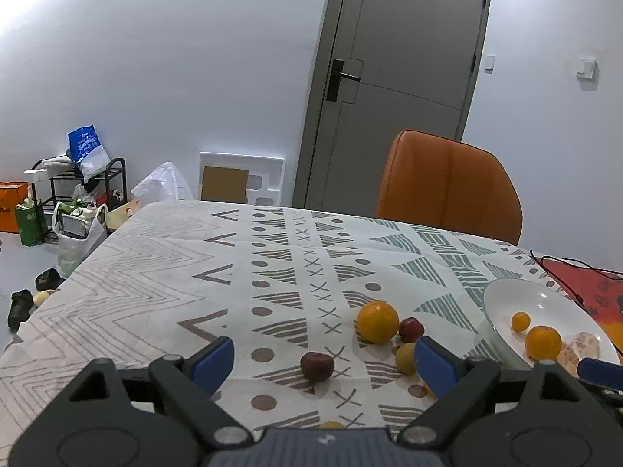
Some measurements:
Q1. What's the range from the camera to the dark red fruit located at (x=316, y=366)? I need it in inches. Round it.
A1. 9 in

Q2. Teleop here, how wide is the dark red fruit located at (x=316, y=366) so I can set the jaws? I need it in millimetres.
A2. 26 mm

